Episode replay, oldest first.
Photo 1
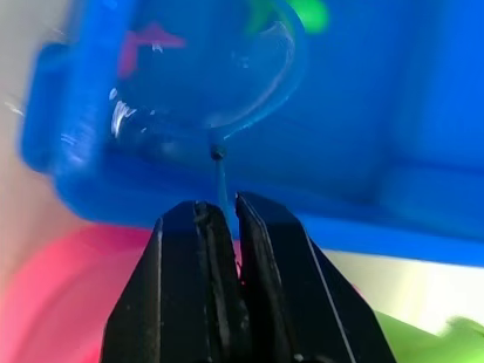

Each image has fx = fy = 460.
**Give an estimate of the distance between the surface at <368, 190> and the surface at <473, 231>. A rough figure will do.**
2 inches

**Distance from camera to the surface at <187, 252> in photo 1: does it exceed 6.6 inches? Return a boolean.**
false

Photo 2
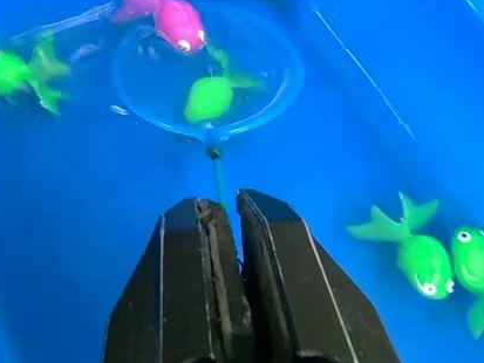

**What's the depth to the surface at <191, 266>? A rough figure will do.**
3 inches

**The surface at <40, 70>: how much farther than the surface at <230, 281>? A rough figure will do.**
4 inches

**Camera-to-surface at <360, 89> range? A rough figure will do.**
8 inches

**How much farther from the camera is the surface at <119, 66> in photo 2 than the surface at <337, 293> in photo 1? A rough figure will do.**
4 inches

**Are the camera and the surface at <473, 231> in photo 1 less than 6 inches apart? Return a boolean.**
false

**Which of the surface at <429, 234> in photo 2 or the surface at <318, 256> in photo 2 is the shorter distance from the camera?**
the surface at <318, 256> in photo 2

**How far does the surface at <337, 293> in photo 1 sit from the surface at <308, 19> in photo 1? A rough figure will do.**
6 inches

